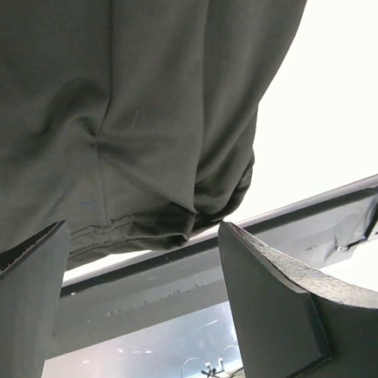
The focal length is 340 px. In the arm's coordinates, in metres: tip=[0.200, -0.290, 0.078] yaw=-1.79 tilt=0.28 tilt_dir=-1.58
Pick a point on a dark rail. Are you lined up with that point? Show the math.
Dark rail: at (317, 214)
Where the gripper would land: (110, 149)
Offset right in the picture ≈ 0.188 m
Offset up in the picture ≈ -0.128 m
Picture right, in the arm's axes = (cos(yaw), sin(yaw)) = (cos(-1.79), sin(-1.79)) = (-0.217, -0.976)
Picture up, in the arm's axes = (-sin(yaw), cos(yaw)) = (0.976, -0.217)
Move = offset right × picture right + offset up × picture up = 0.188 × (-0.217, -0.976) + (-0.128) × (0.976, -0.217) = (-0.166, -0.156) m
Goal = tip + move = (0.200, -0.290) + (-0.166, -0.156) = (0.034, -0.446) m
Distance to move = √((-0.166)² + (-0.156)²) = 0.228 m
Lined up (within 0.02 m)? 0.228 ≥ 0.02, so no
